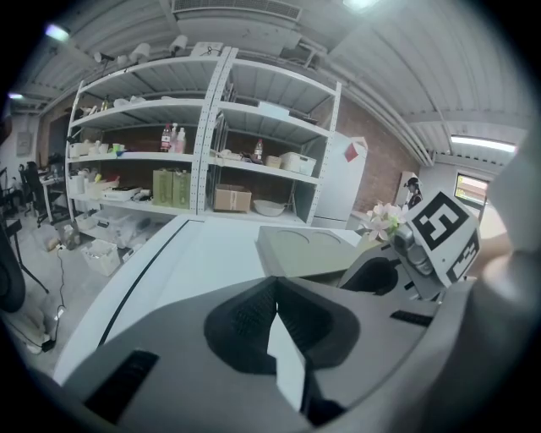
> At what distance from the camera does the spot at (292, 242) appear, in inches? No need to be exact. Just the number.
11
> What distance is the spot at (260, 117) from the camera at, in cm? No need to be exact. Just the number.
85
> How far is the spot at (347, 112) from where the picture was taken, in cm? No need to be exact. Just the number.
148
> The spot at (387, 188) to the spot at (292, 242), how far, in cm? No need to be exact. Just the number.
305
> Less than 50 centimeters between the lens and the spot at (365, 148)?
No
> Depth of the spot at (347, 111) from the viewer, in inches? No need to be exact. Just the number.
58
